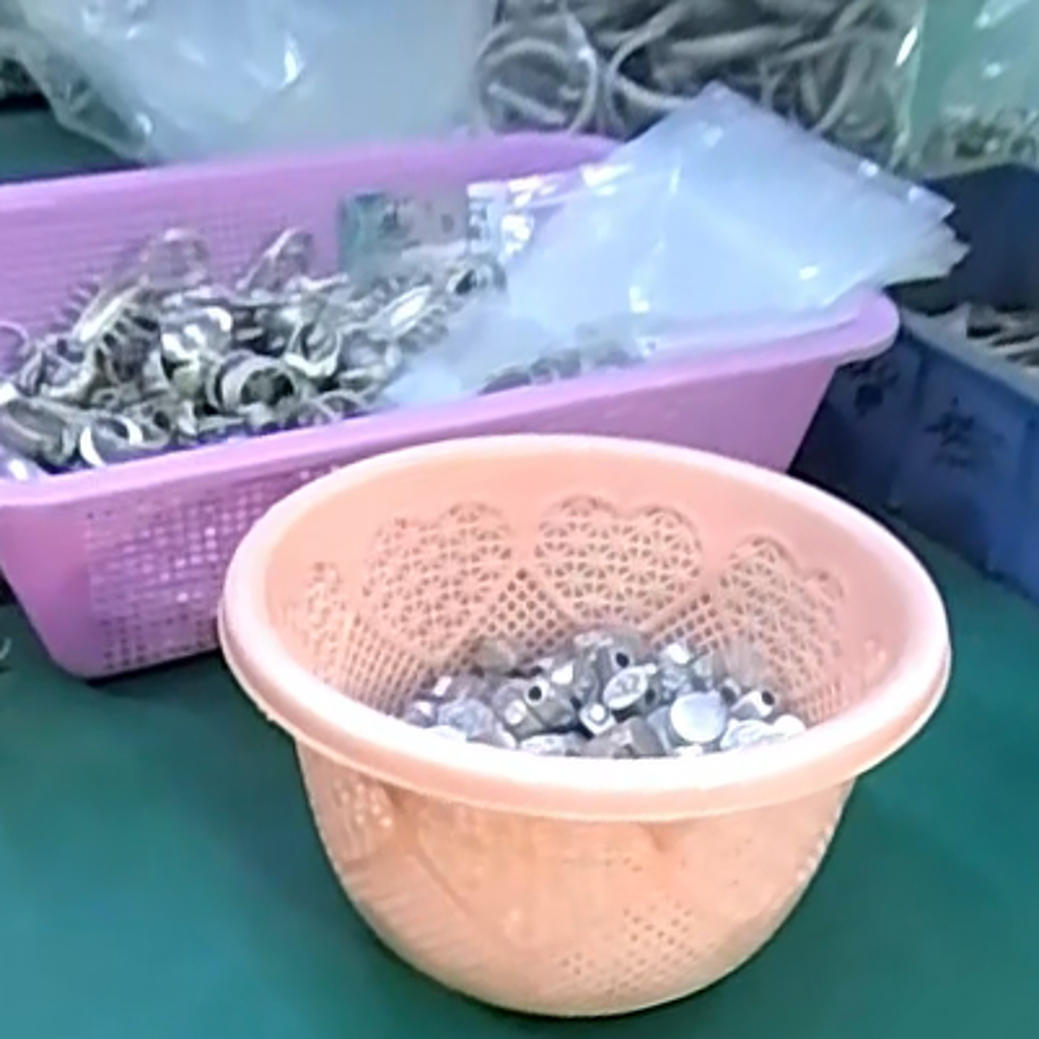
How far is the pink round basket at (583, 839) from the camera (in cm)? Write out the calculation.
Edges: (219, 652), (950, 652)
Actual span ≈ 16.8 cm
Span in the image = 950 - 219 = 731 px
Focal length ≈ 1440 px
Depth = focal length * actual span / span in the image = 1440 * 16.8 / 731 = 33.1 cm
